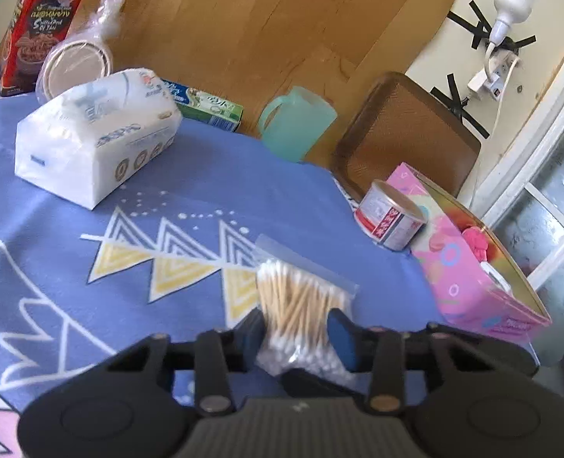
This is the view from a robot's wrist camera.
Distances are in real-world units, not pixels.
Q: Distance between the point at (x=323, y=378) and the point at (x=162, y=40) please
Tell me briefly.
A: Roughly 47.1 cm in a straight line.
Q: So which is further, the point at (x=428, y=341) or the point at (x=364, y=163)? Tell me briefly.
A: I think the point at (x=364, y=163).
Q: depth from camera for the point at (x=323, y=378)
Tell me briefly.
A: It's 12.2 cm away.
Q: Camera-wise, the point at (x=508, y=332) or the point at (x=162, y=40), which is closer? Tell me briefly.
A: The point at (x=508, y=332) is closest.
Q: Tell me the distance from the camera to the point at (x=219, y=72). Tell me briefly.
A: I'd say 39.6 cm.
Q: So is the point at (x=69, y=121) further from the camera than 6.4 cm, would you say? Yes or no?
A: Yes.
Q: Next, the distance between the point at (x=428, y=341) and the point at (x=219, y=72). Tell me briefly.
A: It's about 44.9 cm.
